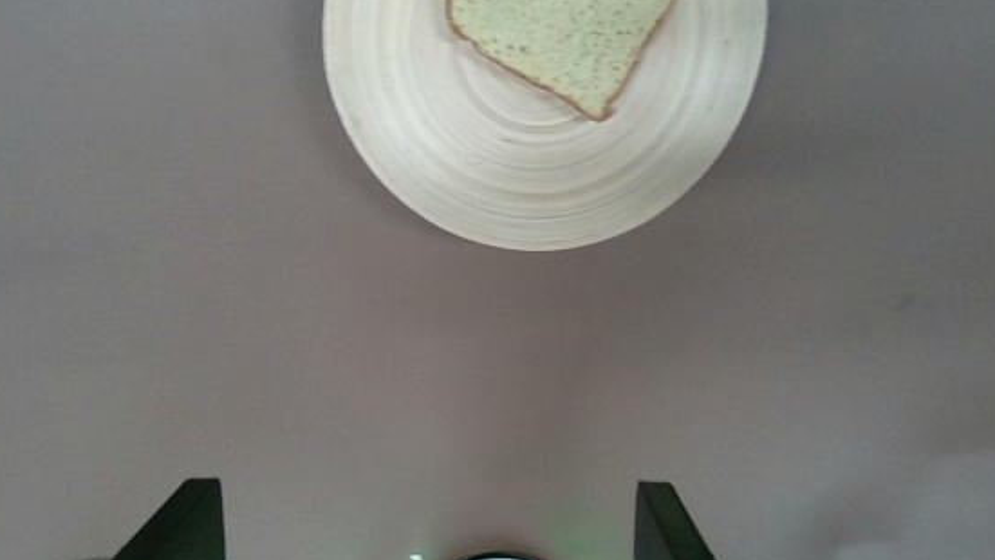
- To line up with the plate at 493,159, should the gripper slide right or left?
= right
- In the direction the gripper is pointing, would moving 20 centimeters take the fingertips beyond the plate at 493,159? (Y/N)
= N
